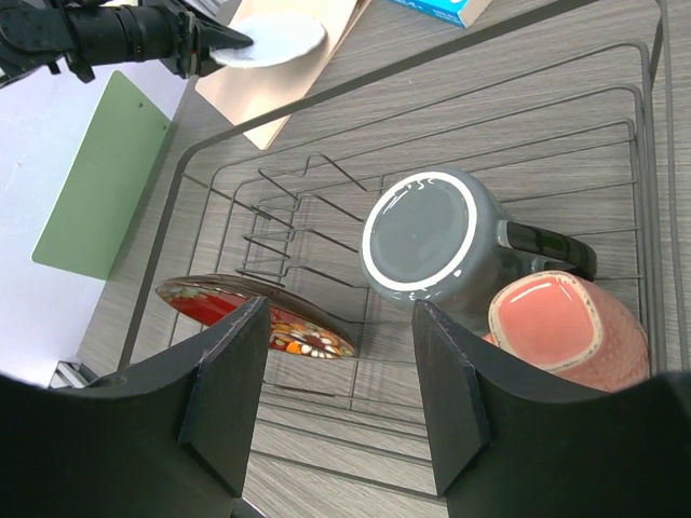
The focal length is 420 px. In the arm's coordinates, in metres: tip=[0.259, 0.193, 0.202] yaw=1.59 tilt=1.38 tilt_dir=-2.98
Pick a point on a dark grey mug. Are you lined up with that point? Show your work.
Dark grey mug: pixel (443, 243)
Where the gripper would land if lowered straight down: (510, 384)
Offset right in the picture ≈ 0.012 m (as if seen from straight overhead; perspective puts the point's pixel left of the landing spot)
Offset up in the picture ≈ 0.054 m
Picture right, in the arm's axes = (cos(yaw), sin(yaw)) = (cos(1.59), sin(1.59)) = (-0.019, 1.000)
Picture up, in the arm's axes = (-sin(yaw), cos(yaw)) = (-1.000, -0.019)
Move = offset right × picture right + offset up × picture up = 0.012 × (-0.019, 1.000) + 0.054 × (-1.000, -0.019) = (-0.054, 0.011) m
Goal = tip + move = (0.259, 0.193) + (-0.054, 0.011) = (0.205, 0.204) m
Distance to move = √((-0.054)² + 0.011²) = 0.055 m
Lined up (within 0.02 m)? 0.055 ≥ 0.02, so no
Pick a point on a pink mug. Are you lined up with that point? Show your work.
Pink mug: pixel (553, 318)
Where the gripper would land if lowered straight down: (510, 384)
Offset right in the picture ≈ 0.056 m
Offset up in the picture ≈ 0.005 m
Picture right, in the arm's axes = (cos(yaw), sin(yaw)) = (cos(1.59), sin(1.59)) = (-0.019, 1.000)
Picture up, in the arm's axes = (-sin(yaw), cos(yaw)) = (-1.000, -0.019)
Move = offset right × picture right + offset up × picture up = 0.056 × (-0.019, 1.000) + 0.005 × (-1.000, -0.019) = (-0.006, 0.056) m
Goal = tip + move = (0.259, 0.193) + (-0.006, 0.056) = (0.253, 0.249) m
Distance to move = √((-0.006)² + 0.056²) = 0.056 m
Lined up (within 0.02 m)? 0.056 ≥ 0.02, so no
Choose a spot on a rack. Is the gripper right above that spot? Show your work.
Rack: pixel (296, 213)
Where the gripper would land if lowered straight down: (510, 384)
Offset right in the picture ≈ -0.198 m
Offset up in the picture ≈ 0.205 m
Picture right, in the arm's axes = (cos(yaw), sin(yaw)) = (cos(1.59), sin(1.59)) = (-0.019, 1.000)
Picture up, in the arm's axes = (-sin(yaw), cos(yaw)) = (-1.000, -0.019)
Move = offset right × picture right + offset up × picture up = -0.198 × (-0.019, 1.000) + 0.205 × (-1.000, -0.019) = (-0.201, -0.202) m
Goal = tip + move = (0.259, 0.193) + (-0.201, -0.202) = (0.058, -0.009) m
Distance to move = √((-0.201)² + (-0.202)²) = 0.285 m
Lined up (within 0.02 m)? 0.285 ≥ 0.02, so no
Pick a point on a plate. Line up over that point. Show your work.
Plate: pixel (303, 329)
Where the gripper would land if lowered straight down: (510, 384)
Offset right in the picture ≈ -0.122 m
Offset up in the picture ≈ 0.043 m
Picture right, in the arm's axes = (cos(yaw), sin(yaw)) = (cos(1.59), sin(1.59)) = (-0.019, 1.000)
Picture up, in the arm's axes = (-sin(yaw), cos(yaw)) = (-1.000, -0.019)
Move = offset right × picture right + offset up × picture up = -0.122 × (-0.019, 1.000) + 0.043 × (-1.000, -0.019) = (-0.041, -0.123) m
Goal = tip + move = (0.259, 0.193) + (-0.041, -0.123) = (0.218, 0.070) m
Distance to move = √((-0.041)² + (-0.123)²) = 0.130 m
Lined up before the move (within 0.02 m)? 0.130 ≥ 0.02, so no
